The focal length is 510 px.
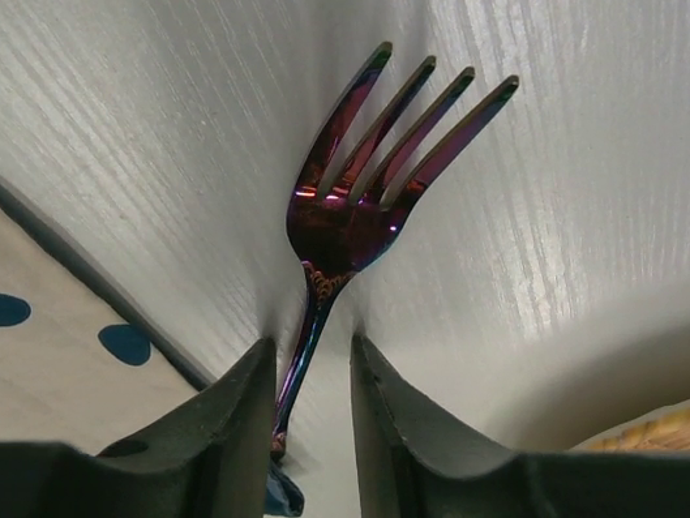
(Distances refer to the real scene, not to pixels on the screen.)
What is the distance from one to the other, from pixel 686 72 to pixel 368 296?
0.266ft

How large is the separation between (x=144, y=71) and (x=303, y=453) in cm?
14.4

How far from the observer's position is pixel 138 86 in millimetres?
93

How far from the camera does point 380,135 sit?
4.01 inches

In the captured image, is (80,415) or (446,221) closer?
(446,221)

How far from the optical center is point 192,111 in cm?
9.7

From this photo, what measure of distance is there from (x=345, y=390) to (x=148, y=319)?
6.5 cm

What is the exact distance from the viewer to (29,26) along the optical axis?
0.09 meters

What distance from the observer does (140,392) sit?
0.505 feet

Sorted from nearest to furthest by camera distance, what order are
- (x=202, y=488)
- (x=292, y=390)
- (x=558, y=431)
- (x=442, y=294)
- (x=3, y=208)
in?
(x=202, y=488) < (x=3, y=208) < (x=442, y=294) < (x=292, y=390) < (x=558, y=431)

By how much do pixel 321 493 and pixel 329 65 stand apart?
0.18 m

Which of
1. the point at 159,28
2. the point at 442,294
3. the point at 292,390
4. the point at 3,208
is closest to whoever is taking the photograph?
the point at 159,28

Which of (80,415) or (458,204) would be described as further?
(80,415)

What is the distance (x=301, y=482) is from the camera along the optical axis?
20.3 cm

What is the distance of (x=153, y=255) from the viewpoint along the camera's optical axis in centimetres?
12.0

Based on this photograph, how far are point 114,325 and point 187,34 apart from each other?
3.16 inches

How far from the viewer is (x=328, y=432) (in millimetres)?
177

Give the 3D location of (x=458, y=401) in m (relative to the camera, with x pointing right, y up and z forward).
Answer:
(0.037, -0.047, 0.169)

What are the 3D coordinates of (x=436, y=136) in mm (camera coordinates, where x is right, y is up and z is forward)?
(18, 25, 104)

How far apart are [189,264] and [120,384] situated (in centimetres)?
5.6

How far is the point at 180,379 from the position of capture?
5.93 inches

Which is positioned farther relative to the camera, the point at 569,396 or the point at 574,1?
the point at 569,396

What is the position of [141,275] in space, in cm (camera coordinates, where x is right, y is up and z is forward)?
(-5.0, -0.4, 12.4)
